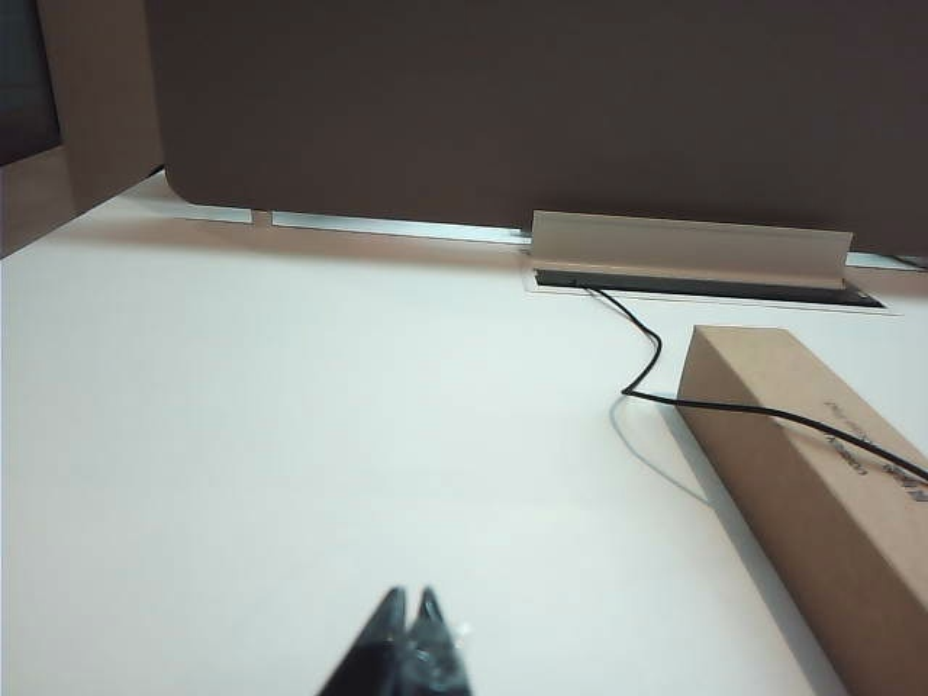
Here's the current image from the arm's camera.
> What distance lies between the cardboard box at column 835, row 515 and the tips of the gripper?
roughly 26.2 centimetres
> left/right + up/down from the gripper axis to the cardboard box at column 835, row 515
16.7 centimetres to the right and 12.7 centimetres down
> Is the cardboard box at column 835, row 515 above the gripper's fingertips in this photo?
yes
